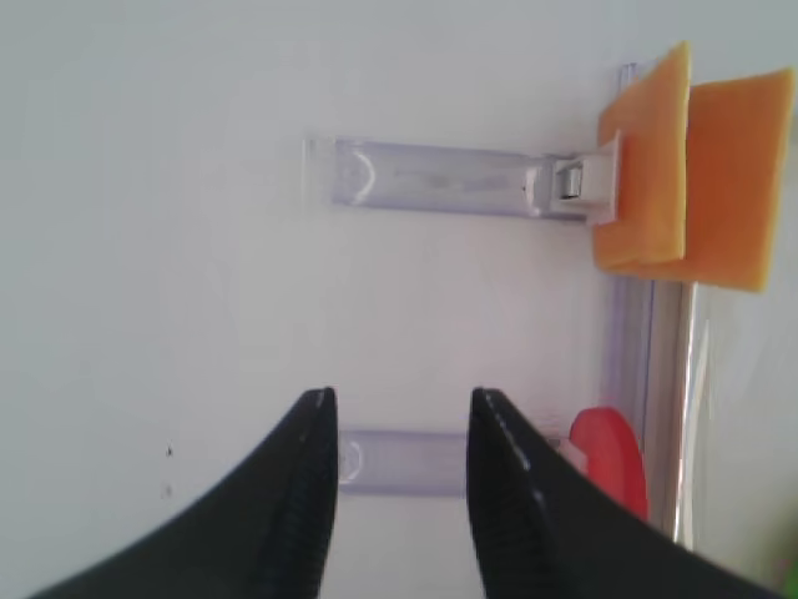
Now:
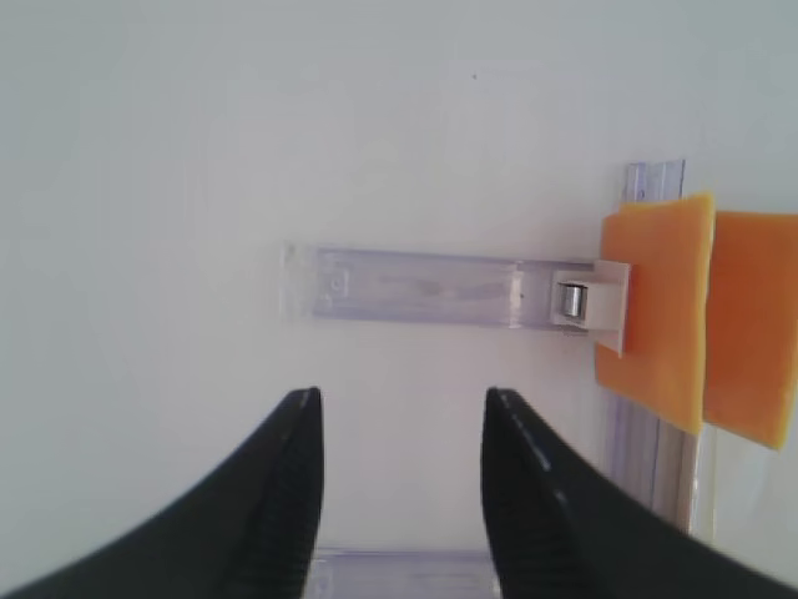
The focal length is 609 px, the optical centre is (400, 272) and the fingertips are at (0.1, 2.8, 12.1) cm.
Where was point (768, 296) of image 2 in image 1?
[745, 150]
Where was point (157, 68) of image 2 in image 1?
out of view
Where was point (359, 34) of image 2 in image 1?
out of view
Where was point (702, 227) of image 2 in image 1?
[681, 67]
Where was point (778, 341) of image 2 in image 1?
[755, 190]
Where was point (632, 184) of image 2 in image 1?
[625, 82]
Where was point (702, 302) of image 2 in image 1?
[682, 136]
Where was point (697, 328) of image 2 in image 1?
[677, 160]
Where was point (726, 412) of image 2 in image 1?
[710, 269]
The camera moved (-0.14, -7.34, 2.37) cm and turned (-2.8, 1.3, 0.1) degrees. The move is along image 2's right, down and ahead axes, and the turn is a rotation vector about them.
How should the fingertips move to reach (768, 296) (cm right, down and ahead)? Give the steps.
Match in image 1: (745, 150)
Lens distortion: small
Corrected for the turn = (745, 150) rotated by (2.8, -1.3, -0.1) degrees = (730, 120)
Disparity in y = 120 - 296 = -176 px
Pixels from centre = 120 - 272 = -152 px
Depth = (focal length · move down - pixels from centre · move ahead) / disparity = (609 · (-7.34) - (-152) · 2.37) / (-176) = (-4470.06 - (-360.24)) / (-176) = -4109.82 / (-176) = 23.4 cm
Right of the camera = (x - centre x) · depth / focal length = (768 - 400) · 23.4 / 609 = 14.1 cm
Down from the camera = (y - centre y) · depth / focal length = (296 - 272) · 23.4 / 609 = 0.9 cm
From the fingertips = (right, down, depth) - fingertips = (14.1, 0.9, 23.4) - (0.1, 2.8, 12.1) = (14.0, -1.9, 11.3) cm
Between the fingers? no
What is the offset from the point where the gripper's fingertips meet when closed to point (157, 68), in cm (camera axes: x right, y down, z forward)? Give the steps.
Match in image 1: out of view, so can't triangulate
Depth by eye ≈ 28.8 cm
Right of the camera = (x - centre x) · depth / focal length = (157 - 400) · 28.8 / 609 = -11.5 cm
Down from the camera = (y - centre y) · depth / focal length = (68 - 272) · 28.8 / 609 = -9.6 cm
From the fingertips = (right, down, depth) - fingertips = (-11.5, -9.6, 28.8) - (0.1, 2.8, 12.1) = (-11.6, -12.4, 16.7) cm
Between the fingers? no
